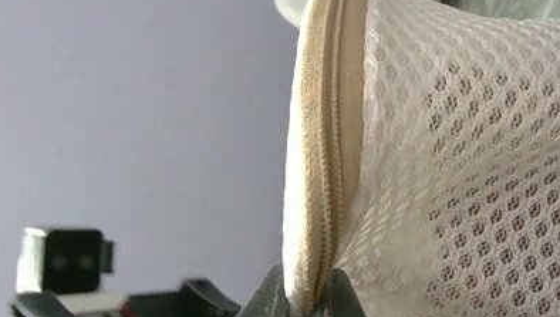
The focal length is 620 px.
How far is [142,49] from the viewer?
0.83m

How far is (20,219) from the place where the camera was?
746 mm

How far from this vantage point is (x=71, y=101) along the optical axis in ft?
2.58

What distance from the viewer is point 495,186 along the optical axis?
0.14 metres

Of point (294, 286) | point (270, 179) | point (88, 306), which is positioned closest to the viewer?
point (294, 286)

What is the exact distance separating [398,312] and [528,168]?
0.05 meters

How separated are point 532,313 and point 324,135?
0.216 ft

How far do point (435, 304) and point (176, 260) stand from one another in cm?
68.2

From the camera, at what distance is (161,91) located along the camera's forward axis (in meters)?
0.82

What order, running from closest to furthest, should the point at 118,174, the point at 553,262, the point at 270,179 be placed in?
the point at 553,262 < the point at 118,174 < the point at 270,179

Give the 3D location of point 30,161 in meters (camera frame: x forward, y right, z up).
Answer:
(0.760, -0.294, -0.005)

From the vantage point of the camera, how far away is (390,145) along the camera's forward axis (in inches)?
5.25

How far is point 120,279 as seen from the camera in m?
0.77

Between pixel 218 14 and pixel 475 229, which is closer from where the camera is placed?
pixel 475 229

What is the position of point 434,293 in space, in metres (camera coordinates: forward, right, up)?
(0.141, 0.037, -0.032)

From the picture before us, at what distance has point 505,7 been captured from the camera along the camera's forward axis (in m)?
0.48

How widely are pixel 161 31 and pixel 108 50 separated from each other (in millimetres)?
72

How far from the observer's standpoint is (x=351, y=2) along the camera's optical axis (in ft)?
0.47

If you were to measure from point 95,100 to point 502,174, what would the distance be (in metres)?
0.71

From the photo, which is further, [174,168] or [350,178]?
[174,168]

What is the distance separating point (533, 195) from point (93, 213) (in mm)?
695

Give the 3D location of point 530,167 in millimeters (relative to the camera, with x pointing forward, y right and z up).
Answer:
(142, 60, -2)

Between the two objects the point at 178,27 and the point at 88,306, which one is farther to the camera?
the point at 178,27
